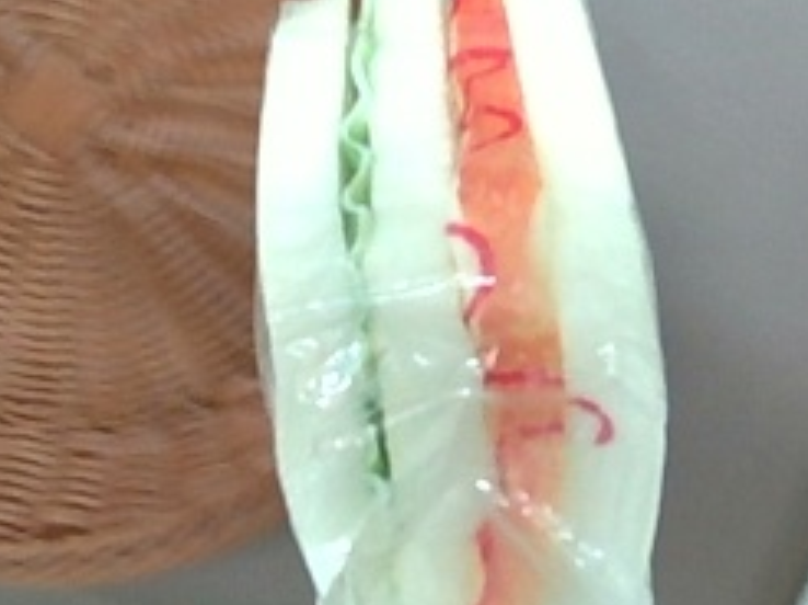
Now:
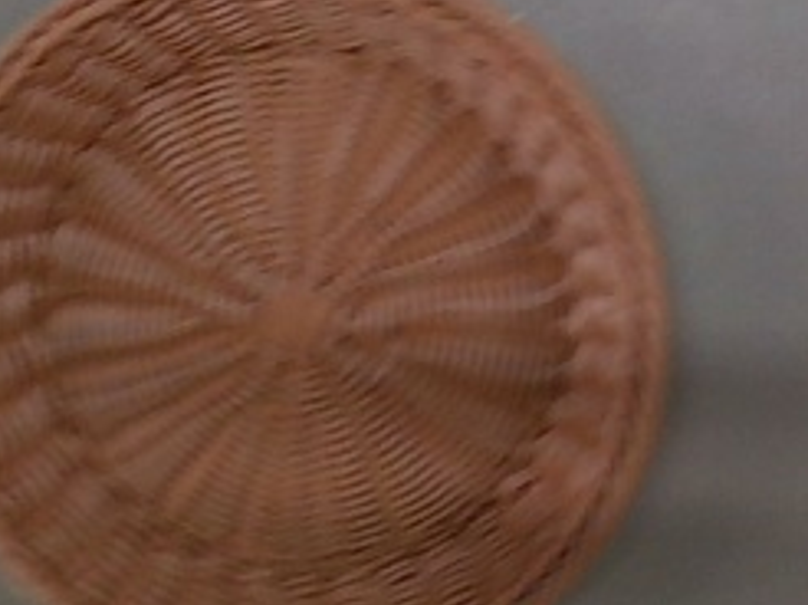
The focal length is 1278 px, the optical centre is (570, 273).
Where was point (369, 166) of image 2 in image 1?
out of view
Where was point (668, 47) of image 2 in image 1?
out of view
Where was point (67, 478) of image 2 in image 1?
out of view
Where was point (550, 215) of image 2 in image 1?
hidden
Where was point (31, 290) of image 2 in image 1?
out of view
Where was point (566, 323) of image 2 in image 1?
hidden
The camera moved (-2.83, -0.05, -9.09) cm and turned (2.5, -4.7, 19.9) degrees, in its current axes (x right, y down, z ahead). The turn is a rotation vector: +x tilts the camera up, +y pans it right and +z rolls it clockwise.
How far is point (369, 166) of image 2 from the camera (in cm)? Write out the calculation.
Match in image 1: out of view, so can't triangulate
Depth by eye: about 50.9 cm
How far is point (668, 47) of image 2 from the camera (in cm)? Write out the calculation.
Match in image 1: out of view, so can't triangulate
Depth by eye: about 51.3 cm
